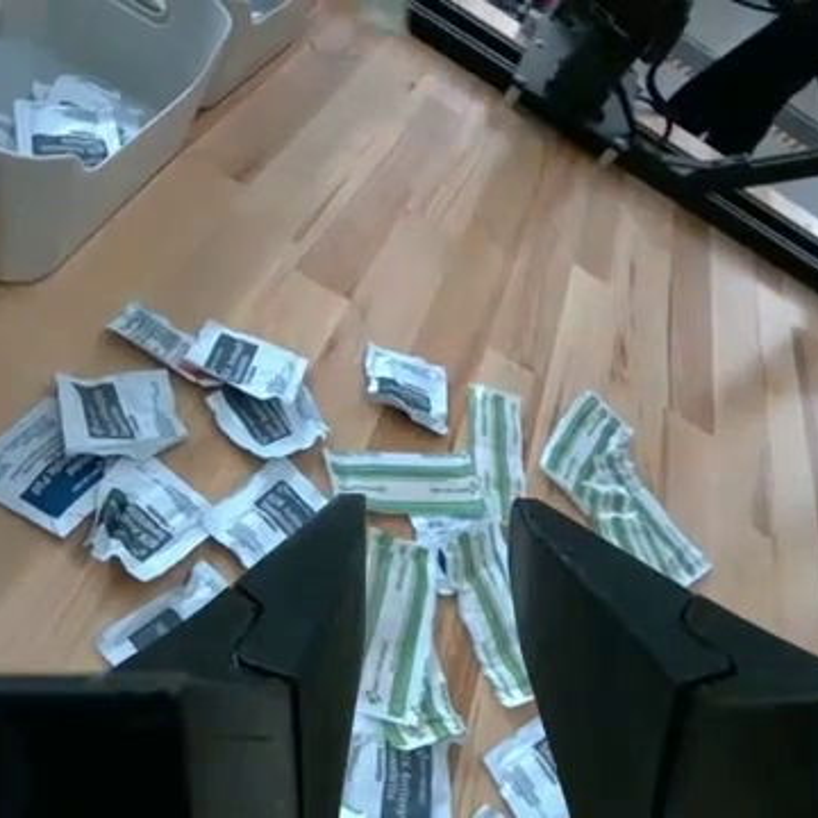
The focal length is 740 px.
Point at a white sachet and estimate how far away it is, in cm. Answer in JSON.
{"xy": [119, 410], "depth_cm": 32.4}
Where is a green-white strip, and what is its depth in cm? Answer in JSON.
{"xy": [589, 466], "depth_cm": 43.4}
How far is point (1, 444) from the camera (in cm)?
29.5
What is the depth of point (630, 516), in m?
0.422
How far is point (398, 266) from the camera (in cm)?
47.6
